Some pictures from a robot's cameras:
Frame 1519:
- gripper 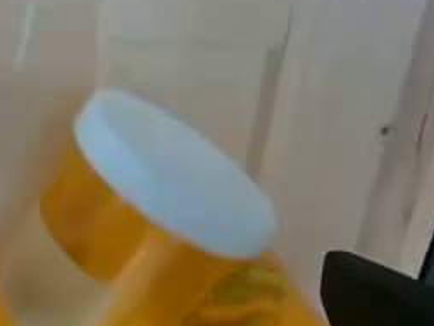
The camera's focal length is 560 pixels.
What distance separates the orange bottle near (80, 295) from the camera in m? 0.101 m.
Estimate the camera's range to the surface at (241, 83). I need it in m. 0.134 m.
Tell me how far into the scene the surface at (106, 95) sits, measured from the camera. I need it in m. 0.120 m.
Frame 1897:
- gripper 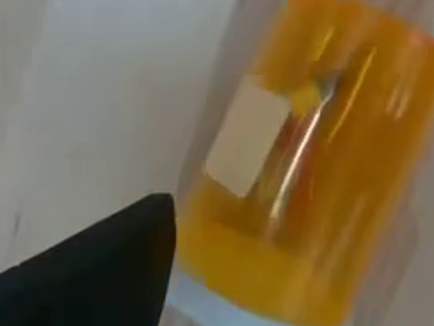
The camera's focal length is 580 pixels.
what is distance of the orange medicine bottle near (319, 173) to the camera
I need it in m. 0.122 m.
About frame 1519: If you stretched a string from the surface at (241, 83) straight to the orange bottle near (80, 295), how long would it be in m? 0.062 m.
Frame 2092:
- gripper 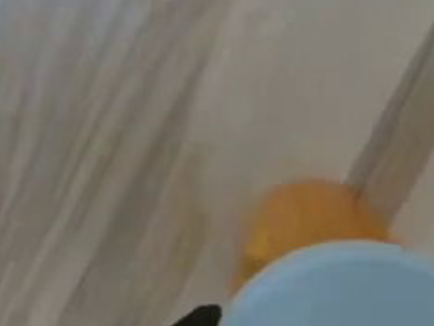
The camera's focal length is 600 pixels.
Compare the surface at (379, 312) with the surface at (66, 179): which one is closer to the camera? The surface at (379, 312).
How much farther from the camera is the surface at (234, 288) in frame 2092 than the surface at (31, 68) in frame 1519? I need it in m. 0.033 m.
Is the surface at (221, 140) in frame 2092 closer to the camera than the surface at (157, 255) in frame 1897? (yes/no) No.
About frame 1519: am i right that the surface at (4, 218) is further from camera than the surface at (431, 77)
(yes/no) No.
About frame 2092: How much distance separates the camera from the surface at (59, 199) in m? 0.149 m.
